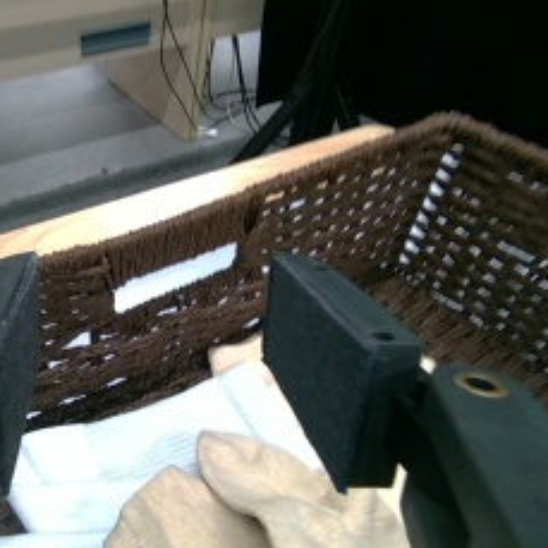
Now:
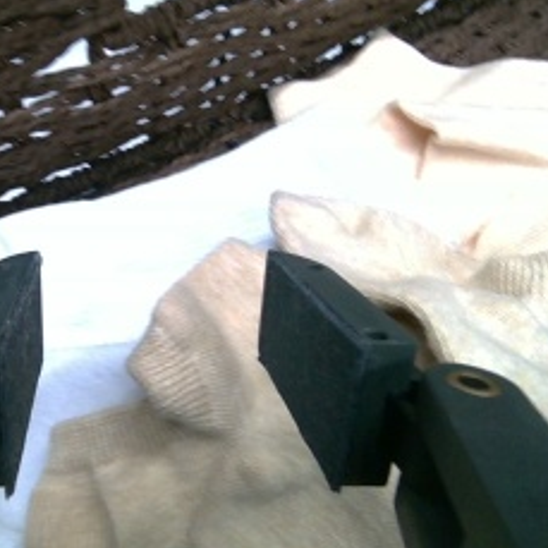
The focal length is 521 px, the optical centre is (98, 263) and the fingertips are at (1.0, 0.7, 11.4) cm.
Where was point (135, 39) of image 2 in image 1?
[119, 328]
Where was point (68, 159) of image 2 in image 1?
[72, 393]
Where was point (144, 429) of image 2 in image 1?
out of view
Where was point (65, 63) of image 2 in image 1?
[76, 343]
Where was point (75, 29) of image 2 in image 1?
[84, 326]
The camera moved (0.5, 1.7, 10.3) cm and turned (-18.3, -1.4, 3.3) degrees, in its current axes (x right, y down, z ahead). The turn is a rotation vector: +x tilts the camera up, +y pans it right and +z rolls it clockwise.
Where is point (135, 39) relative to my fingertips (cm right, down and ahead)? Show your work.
Same point in image 1: (119, 328)
Lens distortion: small
Corrected for the turn = (119, 328) rotated by (18.3, 1.4, -3.3) degrees = (131, 158)
Disparity in y = 158 - 39 = 119 px
Pixels from centre = 158 - 263 = -105 px
Depth = (focal length * move down - pixels from centre * move ahead) / disparity = (521 * 1.7 - (-105) * 10.3) / 119 = (885.7 - (-1081.5)) / 119 = 1967.2 / 119 = 16.5 cm
Right of the camera = (x - centre x) * depth / focal length = (135 - 98) * 16.5 / 521 = 1.2 cm
Down from the camera = (y - centre y) * depth / focal length = (39 - 263) * 16.5 / 521 = -7.1 cm
From the fingertips = (right, down, depth) - fingertips = (1.2, -7.1, 16.5) - (1.0, 0.7, 11.4) = (0.2, -7.8, 5.1) cm
Between the fingers? no
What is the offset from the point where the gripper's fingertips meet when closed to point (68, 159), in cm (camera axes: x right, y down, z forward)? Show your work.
Same point in image 1: (72, 393)
Lens distortion: small
Corrected for the turn = (72, 393) rotated by (18.3, 1.4, -3.3) degrees = (88, 225)
Disparity in y = 225 - 159 = 66 px
Pixels from centre = 225 - 263 = -38 px
Depth = (focal length * move down - pixels from centre * move ahead) / disparity = (521 * 1.7 - (-38) * 10.3) / 66 = (885.7 - (-391.4)) / 66 = 1277.1 / 66 = 19.3 cm
Right of the camera = (x - centre x) * depth / focal length = (68 - 98) * 19.3 / 521 = -1.1 cm
Down from the camera = (y - centre y) * depth / focal length = (159 - 263) * 19.3 / 521 = -3.9 cm
From the fingertips = (right, down, depth) - fingertips = (-1.1, -3.9, 19.3) - (1.0, 0.7, 11.4) = (-2.1, -4.6, 7.9) cm
Between the fingers? no
